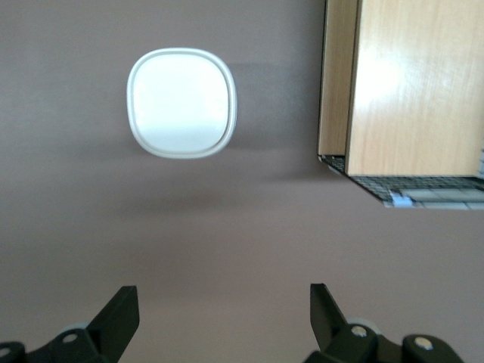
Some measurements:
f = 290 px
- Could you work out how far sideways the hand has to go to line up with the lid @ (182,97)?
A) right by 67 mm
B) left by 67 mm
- B
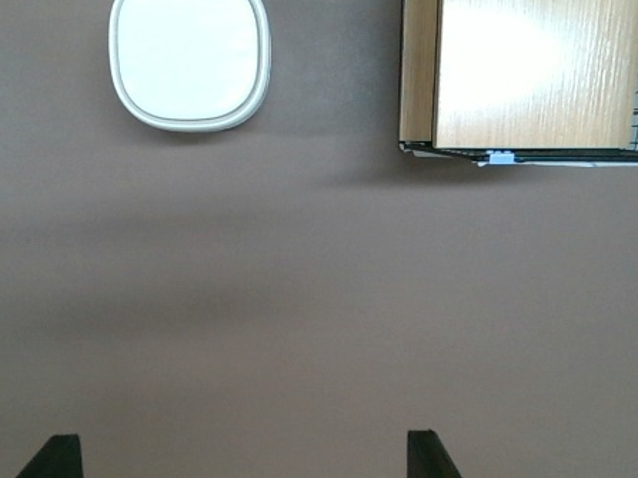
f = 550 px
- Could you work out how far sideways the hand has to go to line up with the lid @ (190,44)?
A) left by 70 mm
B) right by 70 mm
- A
